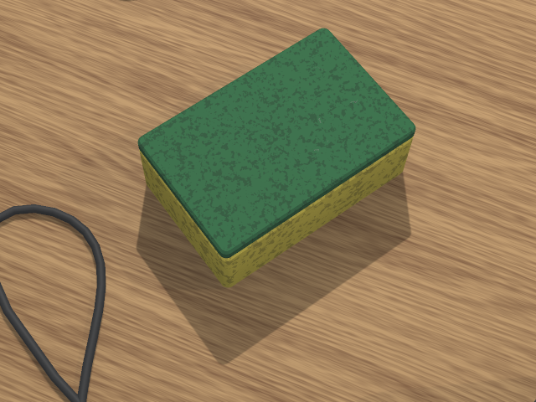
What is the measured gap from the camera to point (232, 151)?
417 mm

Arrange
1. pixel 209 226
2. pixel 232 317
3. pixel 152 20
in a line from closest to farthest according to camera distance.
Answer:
pixel 209 226, pixel 232 317, pixel 152 20

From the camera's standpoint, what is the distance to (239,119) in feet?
1.391

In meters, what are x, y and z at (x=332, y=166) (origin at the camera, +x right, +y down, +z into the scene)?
(0.027, -0.015, 0.415)

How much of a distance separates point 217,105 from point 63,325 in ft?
0.378

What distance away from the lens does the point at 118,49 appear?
1.596ft

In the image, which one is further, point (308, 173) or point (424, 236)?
point (424, 236)

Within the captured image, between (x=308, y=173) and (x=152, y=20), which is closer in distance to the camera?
(x=308, y=173)

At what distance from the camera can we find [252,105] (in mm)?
427

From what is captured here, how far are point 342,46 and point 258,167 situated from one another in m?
0.071

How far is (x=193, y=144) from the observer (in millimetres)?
418

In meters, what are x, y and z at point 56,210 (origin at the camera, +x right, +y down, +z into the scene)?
(-0.095, 0.004, 0.444)

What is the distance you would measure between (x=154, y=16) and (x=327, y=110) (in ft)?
0.393

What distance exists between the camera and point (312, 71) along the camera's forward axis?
1.427 ft

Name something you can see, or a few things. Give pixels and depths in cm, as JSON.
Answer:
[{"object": "sponge", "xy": [275, 155], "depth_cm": 41.7}]

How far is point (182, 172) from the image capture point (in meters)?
0.412

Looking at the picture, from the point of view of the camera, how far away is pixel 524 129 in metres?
0.471
